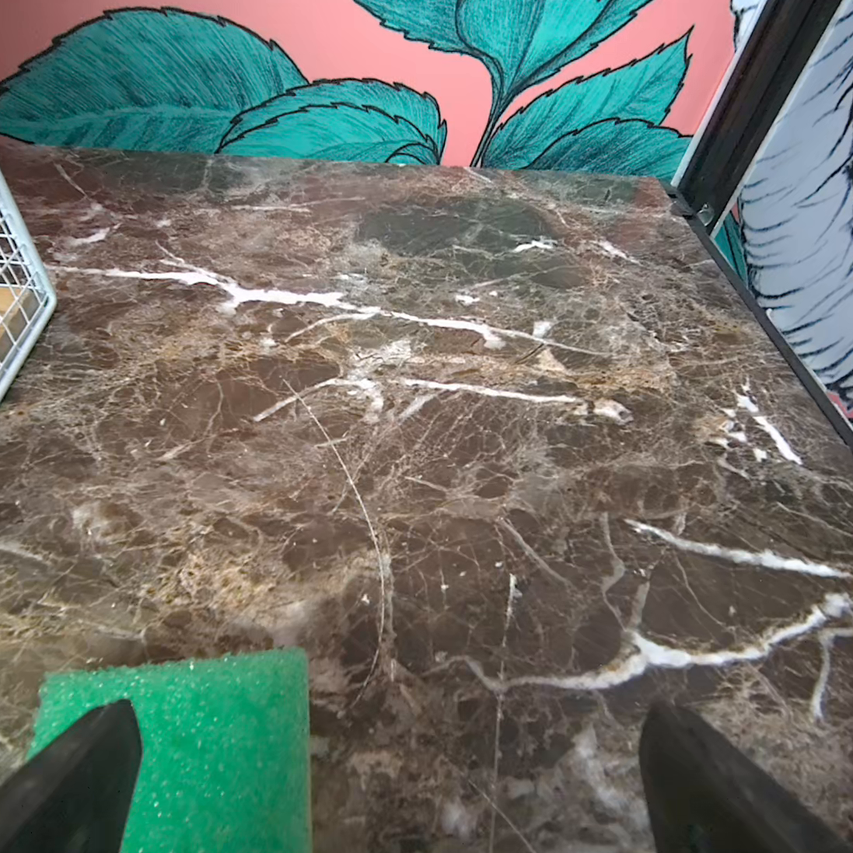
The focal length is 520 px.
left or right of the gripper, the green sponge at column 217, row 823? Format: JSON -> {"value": "left"}
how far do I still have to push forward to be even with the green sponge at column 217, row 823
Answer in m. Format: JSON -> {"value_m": 0.01}
